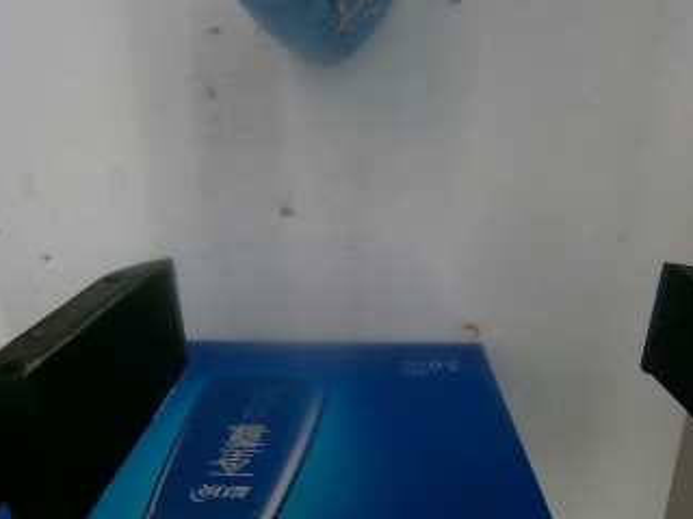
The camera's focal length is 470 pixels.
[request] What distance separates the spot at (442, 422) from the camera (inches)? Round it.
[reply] 9
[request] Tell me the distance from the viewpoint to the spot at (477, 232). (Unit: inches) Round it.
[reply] 11
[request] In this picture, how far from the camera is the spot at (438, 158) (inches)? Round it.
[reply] 10
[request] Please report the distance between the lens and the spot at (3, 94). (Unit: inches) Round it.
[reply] 11
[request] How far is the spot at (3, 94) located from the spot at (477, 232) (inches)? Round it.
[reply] 11
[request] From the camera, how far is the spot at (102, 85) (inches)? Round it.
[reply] 10
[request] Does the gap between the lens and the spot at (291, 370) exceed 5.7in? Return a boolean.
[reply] True
